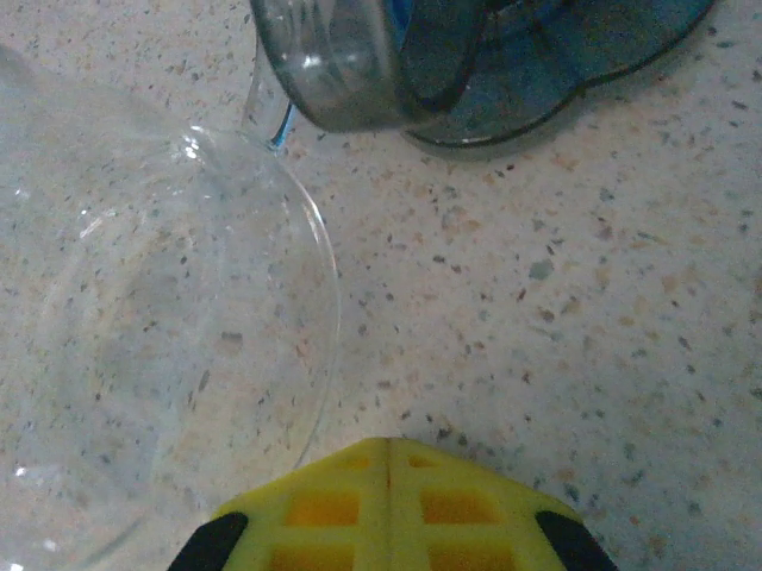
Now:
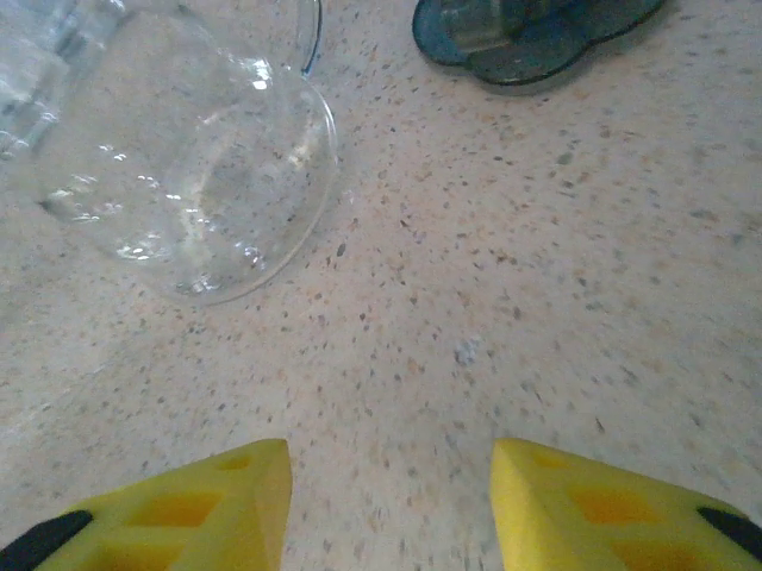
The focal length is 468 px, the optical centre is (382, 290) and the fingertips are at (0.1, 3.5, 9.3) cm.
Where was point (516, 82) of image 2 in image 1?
[465, 144]
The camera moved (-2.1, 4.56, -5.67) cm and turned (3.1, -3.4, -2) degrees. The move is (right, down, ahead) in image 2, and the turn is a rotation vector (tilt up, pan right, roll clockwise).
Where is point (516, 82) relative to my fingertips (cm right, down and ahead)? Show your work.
Match in image 1: (465, 144)
Lens distortion: small
With the camera's turn undone = (465, 144) rotated by (-3.1, 3.4, 2) degrees = (497, 173)
Shift in y = 173 - 82 = 91 px
Pixels from centre = 173 - 290 = -117 px
Depth = (focal length × move down - pixels from centre × move ahead) / shift = (468 × 4.56 - (-117) × (-5.67)) / 91 = (2134.08 - 663.39) / 91 = 1470.69 / 91 = 16.2 cm
Right of the camera = (x - centre x) × depth / focal length = (516 - 382) × 16.2 / 468 = 4.6 cm
Down from the camera = (y - centre y) × depth / focal length = (82 - 290) × 16.2 / 468 = -7.2 cm
From the fingertips = (right, down, depth) - fingertips = (4.6, -7.2, 16.2) - (0.1, 3.5, 9.3) = (4.5, -10.7, 6.9) cm
Would the fingertips close on that exact spot? no
